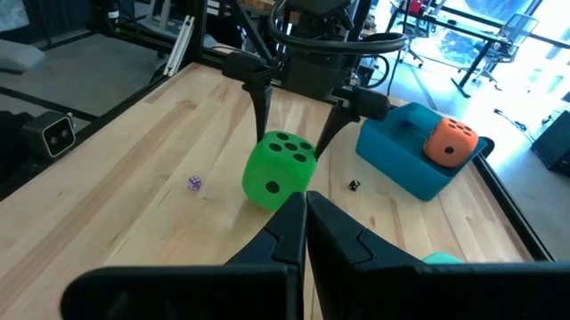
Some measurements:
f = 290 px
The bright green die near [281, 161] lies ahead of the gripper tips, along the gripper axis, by 21.8cm.
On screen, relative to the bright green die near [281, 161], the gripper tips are lower.
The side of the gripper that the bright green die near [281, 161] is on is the left.
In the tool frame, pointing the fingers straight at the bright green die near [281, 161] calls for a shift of 1.2cm to the left and 6.7cm down.
